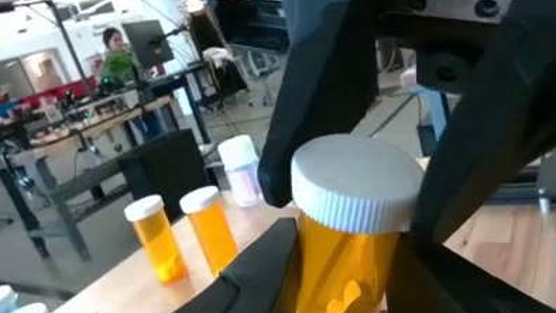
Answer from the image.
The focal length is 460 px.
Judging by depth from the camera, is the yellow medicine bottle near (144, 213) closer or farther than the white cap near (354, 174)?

farther

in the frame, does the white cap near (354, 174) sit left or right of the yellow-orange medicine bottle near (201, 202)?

right

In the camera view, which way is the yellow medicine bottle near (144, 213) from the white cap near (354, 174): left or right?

left

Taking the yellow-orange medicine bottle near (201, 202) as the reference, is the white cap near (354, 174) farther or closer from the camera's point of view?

closer

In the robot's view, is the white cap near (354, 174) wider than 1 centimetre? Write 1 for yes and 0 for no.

1

